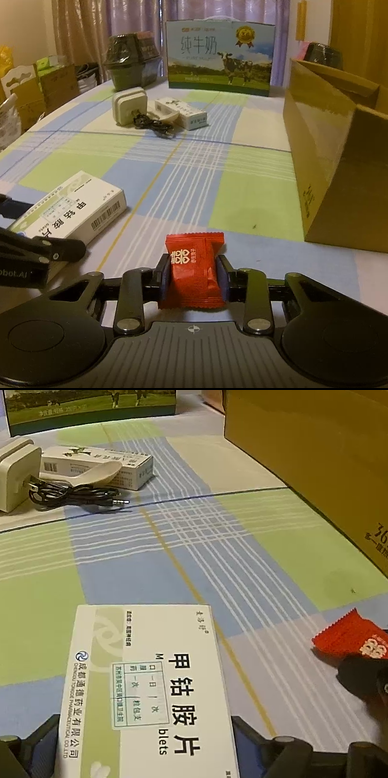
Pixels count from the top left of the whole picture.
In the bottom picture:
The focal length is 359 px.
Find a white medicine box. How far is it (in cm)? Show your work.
Location: (150, 705)
Endpoints: (60, 712), (230, 718)
Size in pixels = √((230 - 60)² + (718 - 712)²) = 170 px
True size ≈ 6.7 cm
Depth = focal length · true size / size in pixels = 359 · 6.7 / 170 = 14.1 cm
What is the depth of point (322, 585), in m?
0.240
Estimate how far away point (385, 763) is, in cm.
7.4
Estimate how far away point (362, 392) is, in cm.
36.5
